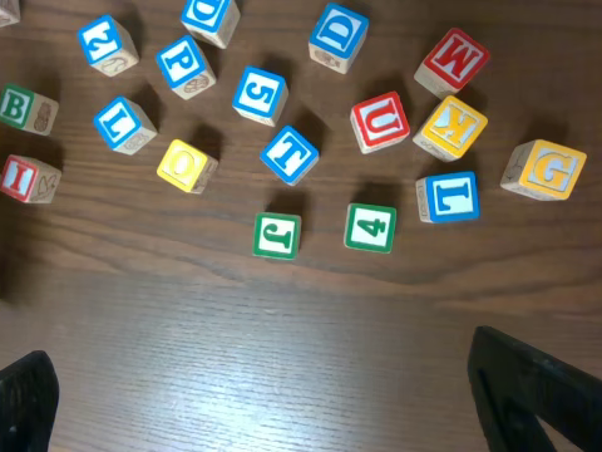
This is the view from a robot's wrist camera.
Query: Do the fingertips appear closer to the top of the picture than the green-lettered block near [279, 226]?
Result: Nope.
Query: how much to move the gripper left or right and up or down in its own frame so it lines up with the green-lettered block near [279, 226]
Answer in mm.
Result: It's 20 millimetres to the right and 48 millimetres down.
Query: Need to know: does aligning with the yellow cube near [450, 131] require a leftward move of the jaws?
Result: nope
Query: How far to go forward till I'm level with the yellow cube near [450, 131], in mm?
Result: Around 191 millimetres forward.
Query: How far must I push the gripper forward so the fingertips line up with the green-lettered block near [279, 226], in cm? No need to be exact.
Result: Estimated 18 centimetres.
